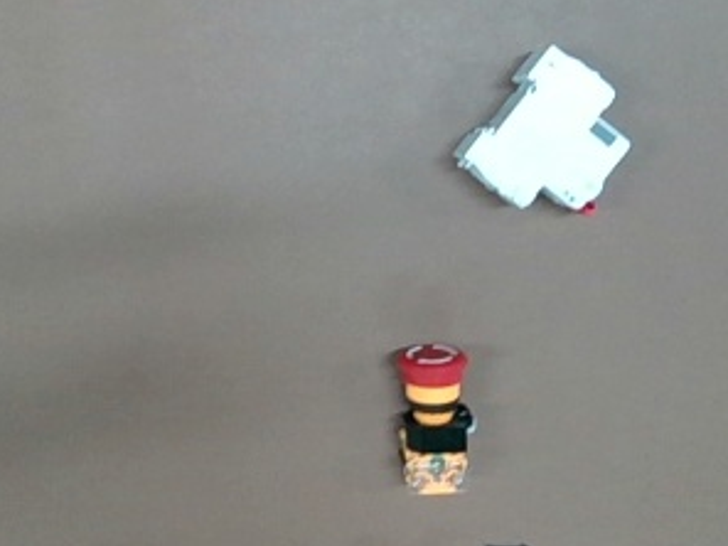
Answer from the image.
the spot at (11, 138) distance from viewpoint (millimetres)	509
sensor-to-spot at (104, 480) distance (millimetres)	545
measured distance the spot at (589, 293) to the spot at (416, 343) (millimetres)	100
the spot at (163, 414) depth (millimetres)	541
the spot at (148, 534) camera depth (millimetres)	552
distance from camera to the spot at (589, 293) (millimetres)	552
dist the spot at (163, 414) to the spot at (11, 138) (millimetres)	178
depth at the spot at (92, 463) (millimetres)	543
